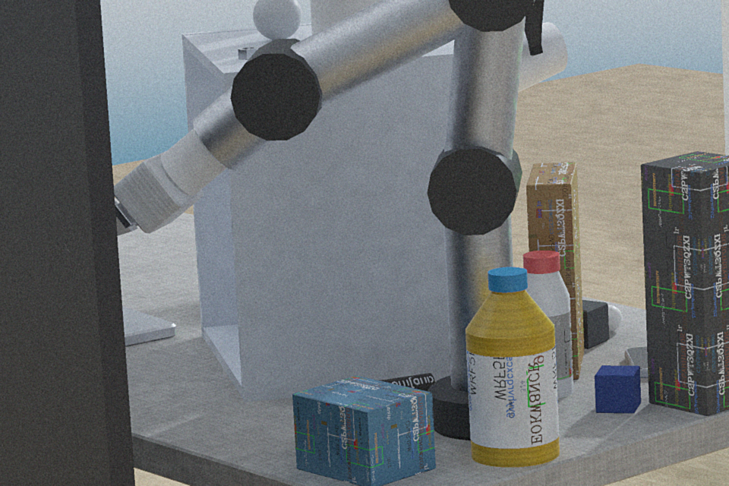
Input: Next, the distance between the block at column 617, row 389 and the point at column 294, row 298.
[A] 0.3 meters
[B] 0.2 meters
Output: [A]
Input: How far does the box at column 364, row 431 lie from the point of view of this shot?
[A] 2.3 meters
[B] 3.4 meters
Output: [A]
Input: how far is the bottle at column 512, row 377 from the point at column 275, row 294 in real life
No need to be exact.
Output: 0.3 meters
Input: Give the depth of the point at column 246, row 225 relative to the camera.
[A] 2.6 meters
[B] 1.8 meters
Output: [A]
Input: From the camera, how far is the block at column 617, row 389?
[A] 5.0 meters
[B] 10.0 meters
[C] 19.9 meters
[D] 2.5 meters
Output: [D]
